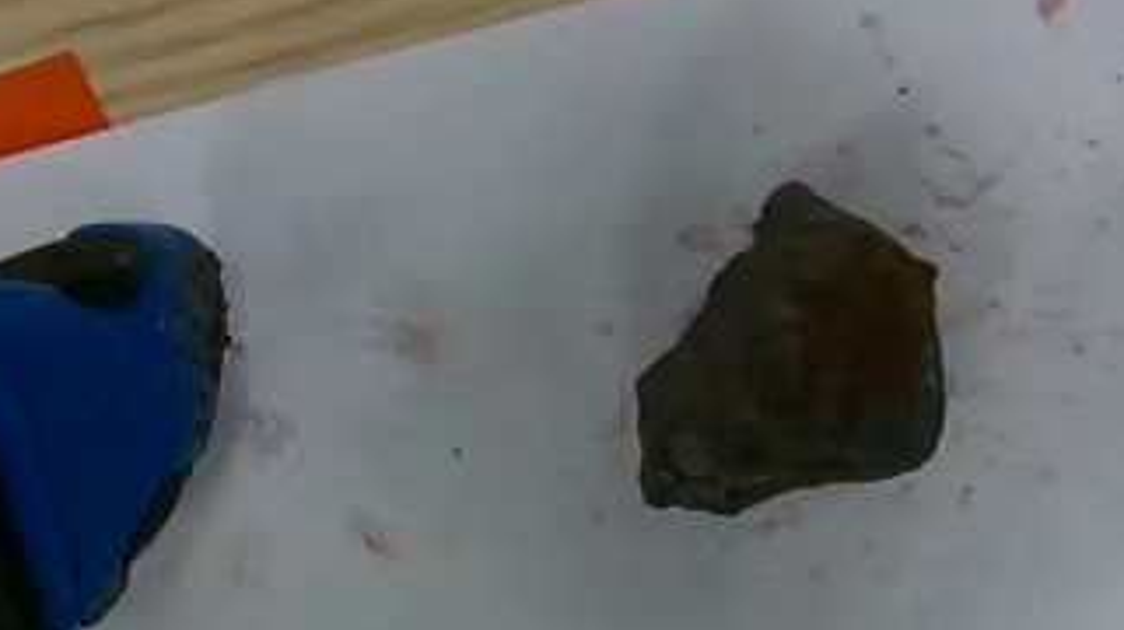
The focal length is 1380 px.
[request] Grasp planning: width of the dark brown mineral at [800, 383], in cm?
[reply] approximately 2.2 cm
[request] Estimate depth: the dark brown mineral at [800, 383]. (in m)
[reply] approximately 0.108 m
